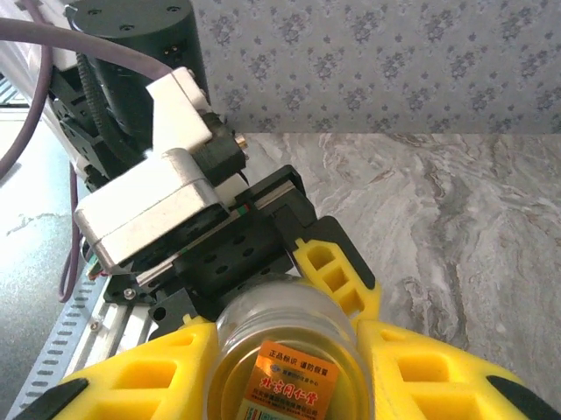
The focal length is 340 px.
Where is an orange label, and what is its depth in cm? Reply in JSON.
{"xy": [291, 384], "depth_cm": 7.4}
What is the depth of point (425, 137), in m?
0.603
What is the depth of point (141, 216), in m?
0.104
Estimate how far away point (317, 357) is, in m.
0.075
